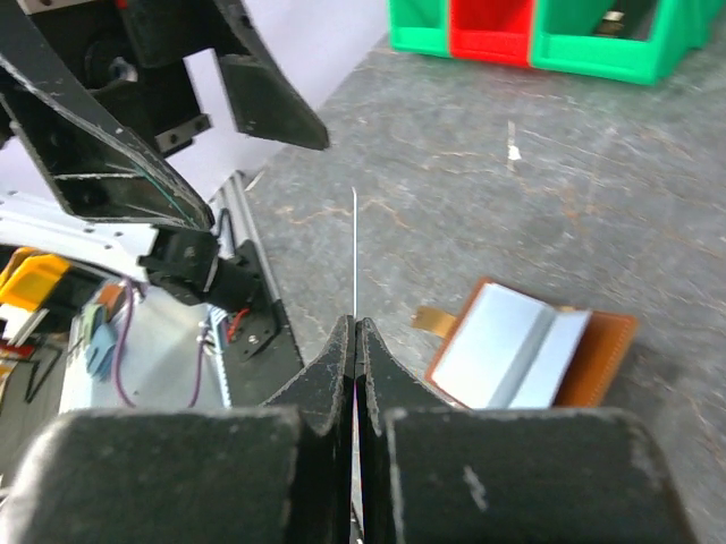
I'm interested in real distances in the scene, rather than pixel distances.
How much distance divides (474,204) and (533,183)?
0.189 feet

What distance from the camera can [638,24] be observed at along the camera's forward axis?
1.277 ft

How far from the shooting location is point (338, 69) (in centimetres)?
73.5

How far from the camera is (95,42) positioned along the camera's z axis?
0.220 metres

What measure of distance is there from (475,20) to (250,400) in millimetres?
509

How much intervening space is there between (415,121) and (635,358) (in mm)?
370

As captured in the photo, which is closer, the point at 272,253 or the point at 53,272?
the point at 272,253

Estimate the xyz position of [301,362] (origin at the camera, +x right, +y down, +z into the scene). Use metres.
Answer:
(-0.067, 0.099, 0.496)

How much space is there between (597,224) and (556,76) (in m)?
0.180

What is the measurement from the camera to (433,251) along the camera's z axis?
0.441 m

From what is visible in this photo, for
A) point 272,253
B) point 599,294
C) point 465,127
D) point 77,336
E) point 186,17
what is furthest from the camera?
point 77,336

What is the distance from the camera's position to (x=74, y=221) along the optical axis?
482 mm

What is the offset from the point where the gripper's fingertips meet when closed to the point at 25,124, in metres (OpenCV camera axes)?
(-0.140, -0.081, 0.037)

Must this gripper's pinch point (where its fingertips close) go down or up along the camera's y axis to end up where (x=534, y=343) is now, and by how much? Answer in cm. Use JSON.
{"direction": "down", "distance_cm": 3.4}

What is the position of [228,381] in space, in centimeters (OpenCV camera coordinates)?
(-16.7, 13.6, 56.0)

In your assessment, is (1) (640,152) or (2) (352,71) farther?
(2) (352,71)

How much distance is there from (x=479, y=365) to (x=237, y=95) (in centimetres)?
25.5

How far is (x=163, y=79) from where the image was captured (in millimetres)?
253

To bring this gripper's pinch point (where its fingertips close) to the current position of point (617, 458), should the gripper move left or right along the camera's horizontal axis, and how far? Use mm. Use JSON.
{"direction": "right", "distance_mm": 21}

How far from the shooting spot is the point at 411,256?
45.7cm

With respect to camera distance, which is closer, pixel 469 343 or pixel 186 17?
pixel 186 17

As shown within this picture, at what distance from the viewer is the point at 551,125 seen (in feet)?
1.354

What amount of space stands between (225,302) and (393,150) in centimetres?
28.6

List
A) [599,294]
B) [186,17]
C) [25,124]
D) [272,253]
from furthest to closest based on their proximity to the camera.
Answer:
[272,253], [599,294], [186,17], [25,124]

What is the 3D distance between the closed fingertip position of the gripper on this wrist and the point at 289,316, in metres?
0.406

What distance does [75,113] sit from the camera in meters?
0.175

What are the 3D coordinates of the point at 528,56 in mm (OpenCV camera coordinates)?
(159, -208, 421)
